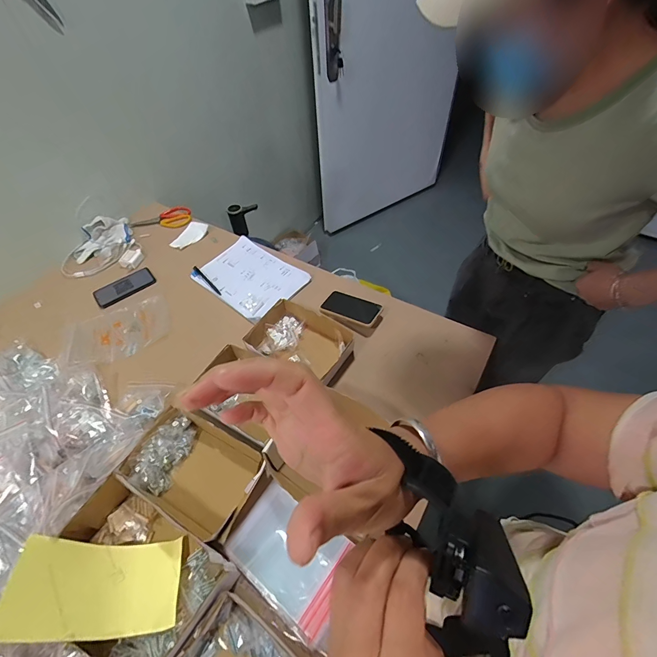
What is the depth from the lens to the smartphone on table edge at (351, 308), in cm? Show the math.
Edge pixels: (324, 300), (378, 317)
Real size across the line of sight ≈ 14.4 cm
Size in the image = sqrt((378 - 324)^2 + (317 - 300)^2) = 57 px
Focal length ≈ 350 px
Distance = focal length * real size / size in the image = 350 * 14.4 / 57 = 88.4 cm
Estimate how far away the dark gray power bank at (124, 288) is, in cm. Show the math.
Edge pixels: (95, 302), (152, 274)
Real size across the line of sight ≈ 18.3 cm
Size in the image = sqrt((152 - 95)^2 + (302 - 274)^2) = 64 px
Distance = focal length * real size / size in the image = 350 * 18.3 / 64 = 100.1 cm
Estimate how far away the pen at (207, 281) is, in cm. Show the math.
Edge pixels: (192, 270), (221, 293)
Real size across the line of sight ≈ 10.7 cm
Size in the image = sqrt((221 - 192)^2 + (293 - 270)^2) = 37 px
Distance = focal length * real size / size in the image = 350 * 10.7 / 37 = 101.2 cm
